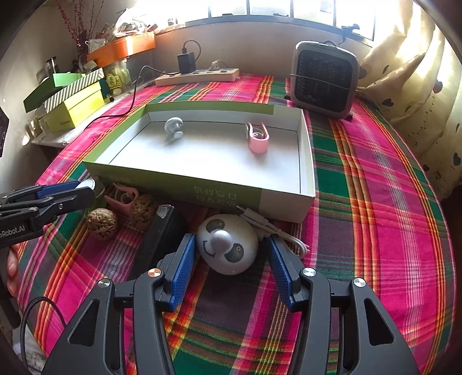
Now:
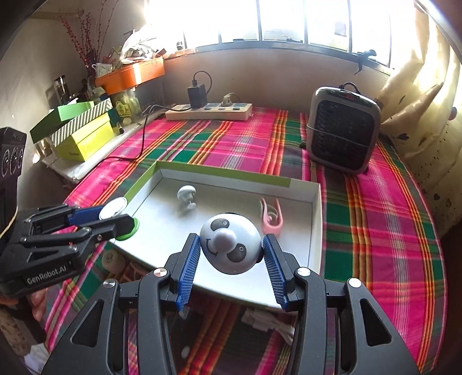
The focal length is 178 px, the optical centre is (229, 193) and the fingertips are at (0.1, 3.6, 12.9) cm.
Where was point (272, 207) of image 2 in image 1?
[258, 129]
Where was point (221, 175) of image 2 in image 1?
[208, 108]
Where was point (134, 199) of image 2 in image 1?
[121, 136]
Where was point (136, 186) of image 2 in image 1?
[125, 123]
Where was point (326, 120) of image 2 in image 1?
[307, 67]
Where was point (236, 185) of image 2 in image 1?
[223, 118]
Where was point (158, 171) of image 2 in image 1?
[147, 115]
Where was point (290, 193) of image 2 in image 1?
[275, 122]
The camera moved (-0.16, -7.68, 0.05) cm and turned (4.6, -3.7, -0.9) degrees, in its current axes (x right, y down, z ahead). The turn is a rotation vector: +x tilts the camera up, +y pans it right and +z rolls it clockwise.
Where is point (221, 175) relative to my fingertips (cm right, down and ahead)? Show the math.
Match in image 1: (208, 108)
Lens distortion: too large to triangulate
Depth by eye ≈ 23.9 cm
Right of the camera = (x - centre x) × depth / focal length = (221 - 229) × 23.9 / 178 = -1.1 cm
Down from the camera = (y - centre y) × depth / focal length = (175 - 193) × 23.9 / 178 = -2.4 cm
From the fingertips = (right, down, depth) - fingertips = (-1.1, -2.4, 23.9) - (0.1, 3.6, 12.9) = (-1.2, -6.0, 11.0) cm
Is that point where the fingertips would close? no
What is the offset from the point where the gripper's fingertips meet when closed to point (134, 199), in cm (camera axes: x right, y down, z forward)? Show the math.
Match in image 1: (121, 136)
Lens distortion: too large to triangulate
Depth by eye ≈ 22.8 cm
Right of the camera ≈ -13.6 cm
Down from the camera ≈ 0.8 cm
From the fingertips = (right, down, depth) - fingertips = (-13.6, 0.8, 22.8) - (0.1, 3.6, 12.9) = (-13.7, -2.8, 9.9) cm
Is that point where the fingertips would close? no
